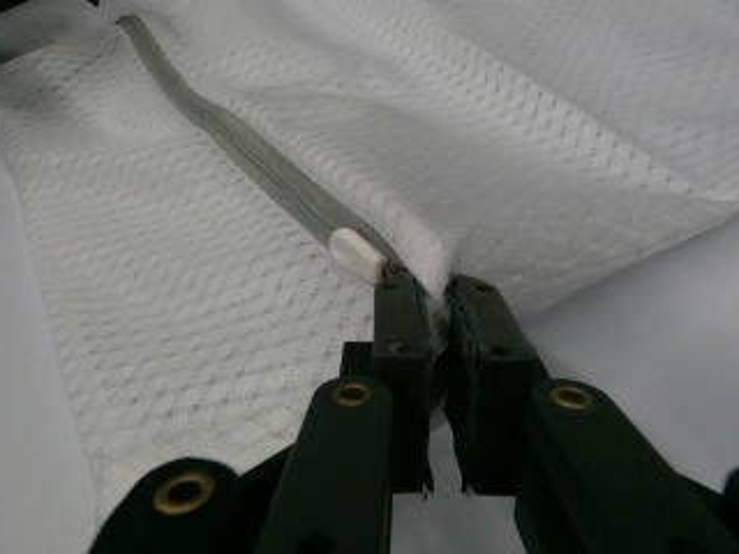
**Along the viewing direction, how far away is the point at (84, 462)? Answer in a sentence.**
In camera coordinates, the point at (84, 462) has a depth of 12.8 centimeters.

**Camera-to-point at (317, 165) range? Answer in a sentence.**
The point at (317, 165) appears at a camera distance of 16.7 centimeters.

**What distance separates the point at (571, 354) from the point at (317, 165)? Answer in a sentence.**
Between the point at (571, 354) and the point at (317, 165), the distance is 9.8 centimeters.

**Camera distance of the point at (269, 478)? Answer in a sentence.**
The range from the camera to the point at (269, 478) is 6.5 centimeters.

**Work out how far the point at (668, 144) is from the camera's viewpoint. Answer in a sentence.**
Relative to the camera, the point at (668, 144) sits at a depth of 16.4 centimeters.

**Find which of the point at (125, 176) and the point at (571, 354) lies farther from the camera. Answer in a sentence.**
Of the pair the point at (125, 176) and the point at (571, 354), the one farther out is the point at (125, 176).

